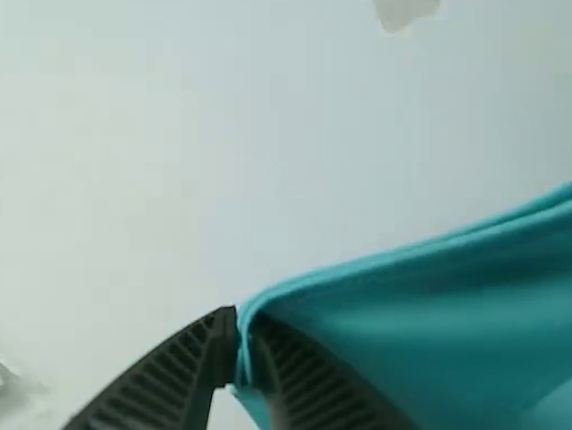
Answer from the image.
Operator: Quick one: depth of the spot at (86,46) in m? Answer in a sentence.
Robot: The distance between the camera and the spot at (86,46) comes out to 0.424 metres.
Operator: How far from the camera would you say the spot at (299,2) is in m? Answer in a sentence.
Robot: In camera coordinates, the spot at (299,2) has a depth of 0.456 metres.
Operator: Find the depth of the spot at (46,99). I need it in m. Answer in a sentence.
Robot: As far as I can tell, the spot at (46,99) is 0.427 metres from the camera.
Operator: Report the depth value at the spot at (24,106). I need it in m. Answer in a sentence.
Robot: The spot at (24,106) sits 0.424 metres from the camera.
